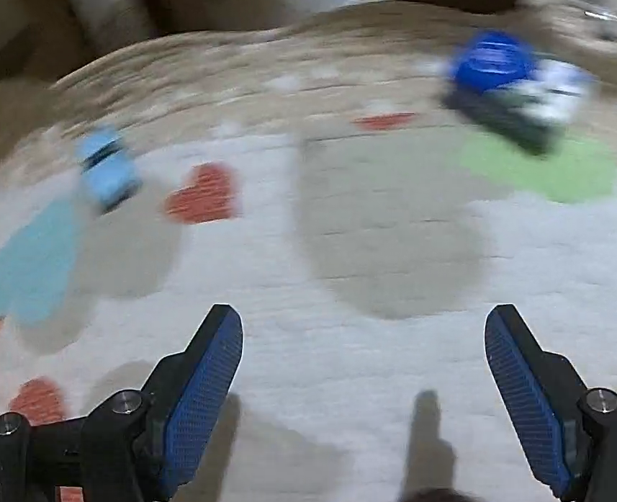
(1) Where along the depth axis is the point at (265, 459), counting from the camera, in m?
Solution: 0.166
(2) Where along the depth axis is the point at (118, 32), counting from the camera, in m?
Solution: 1.195
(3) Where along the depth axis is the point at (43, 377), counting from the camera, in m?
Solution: 0.197
